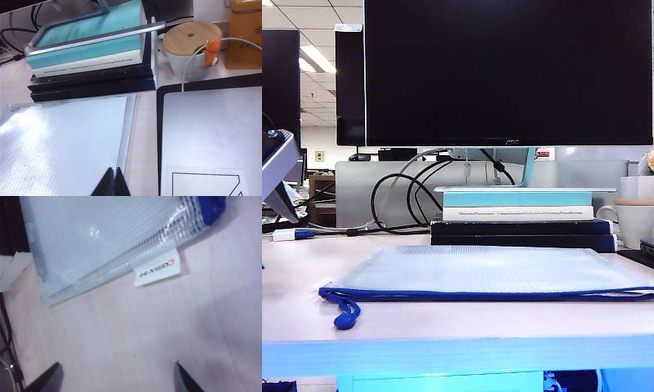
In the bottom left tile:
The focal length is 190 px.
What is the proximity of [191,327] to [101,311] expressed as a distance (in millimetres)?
92

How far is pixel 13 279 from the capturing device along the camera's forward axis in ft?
1.13

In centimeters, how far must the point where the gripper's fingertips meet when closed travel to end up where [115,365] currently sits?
8.7

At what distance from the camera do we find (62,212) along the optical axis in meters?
0.21

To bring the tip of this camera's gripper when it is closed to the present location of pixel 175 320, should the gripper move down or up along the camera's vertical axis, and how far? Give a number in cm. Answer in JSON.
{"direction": "up", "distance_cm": 2.0}

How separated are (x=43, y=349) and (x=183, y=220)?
0.29 m

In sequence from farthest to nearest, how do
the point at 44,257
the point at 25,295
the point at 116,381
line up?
the point at 25,295 → the point at 44,257 → the point at 116,381

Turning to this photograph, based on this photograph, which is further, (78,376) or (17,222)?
(17,222)

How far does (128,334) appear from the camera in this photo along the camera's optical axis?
0.16 metres

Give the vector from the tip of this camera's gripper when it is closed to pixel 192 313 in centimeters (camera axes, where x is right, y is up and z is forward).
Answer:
(4.6, 2.6, 2.0)

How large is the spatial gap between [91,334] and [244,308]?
0.486 ft

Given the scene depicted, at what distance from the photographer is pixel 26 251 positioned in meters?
0.26

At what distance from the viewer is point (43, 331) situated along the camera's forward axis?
28.9 centimetres

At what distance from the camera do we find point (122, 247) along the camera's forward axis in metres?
0.15

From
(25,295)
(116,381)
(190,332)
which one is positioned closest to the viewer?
(190,332)

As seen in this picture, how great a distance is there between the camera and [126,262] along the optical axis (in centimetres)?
14.9

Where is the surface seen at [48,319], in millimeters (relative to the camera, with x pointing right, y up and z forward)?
(-124, -36, 270)

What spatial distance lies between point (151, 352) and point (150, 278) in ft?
0.19

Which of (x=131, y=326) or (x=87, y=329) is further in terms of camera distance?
(x=87, y=329)

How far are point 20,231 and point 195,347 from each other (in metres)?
0.27

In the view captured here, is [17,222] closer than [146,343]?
No

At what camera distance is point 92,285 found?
18.4cm

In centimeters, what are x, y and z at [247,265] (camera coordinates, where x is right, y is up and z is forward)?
(5.6, 1.5, 9.3)

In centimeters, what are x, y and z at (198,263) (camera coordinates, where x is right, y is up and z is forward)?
(3.7, 1.8, 10.9)

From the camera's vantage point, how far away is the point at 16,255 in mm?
259

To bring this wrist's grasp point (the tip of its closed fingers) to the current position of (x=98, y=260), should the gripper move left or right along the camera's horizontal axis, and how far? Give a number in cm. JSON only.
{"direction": "left", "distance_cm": 2.5}
